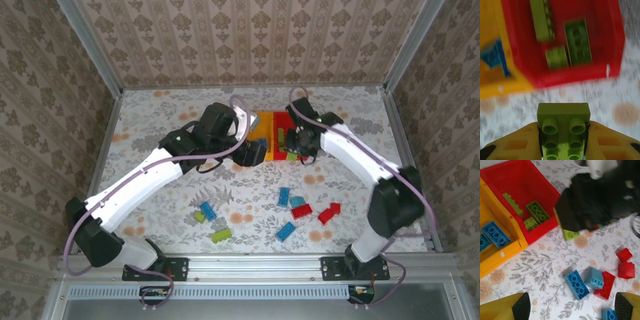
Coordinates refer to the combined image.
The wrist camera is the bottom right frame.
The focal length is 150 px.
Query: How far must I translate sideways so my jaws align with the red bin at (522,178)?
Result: 5.0 in left.
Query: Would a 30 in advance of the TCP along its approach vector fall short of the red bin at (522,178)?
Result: No.
